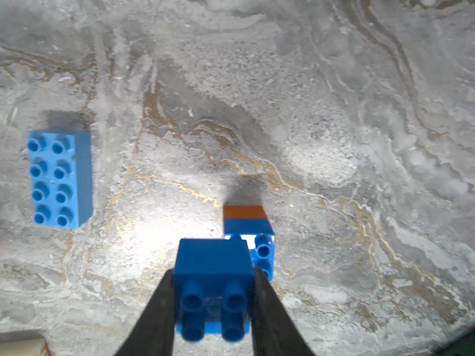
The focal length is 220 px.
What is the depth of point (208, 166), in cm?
16.5
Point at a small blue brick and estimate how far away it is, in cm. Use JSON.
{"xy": [252, 230], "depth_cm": 13.7}
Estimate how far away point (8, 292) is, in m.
0.188
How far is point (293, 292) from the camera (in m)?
0.185
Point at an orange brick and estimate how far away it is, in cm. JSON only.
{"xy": [232, 211], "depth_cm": 16.2}
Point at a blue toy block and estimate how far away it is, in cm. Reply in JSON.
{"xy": [60, 152], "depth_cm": 14.4}
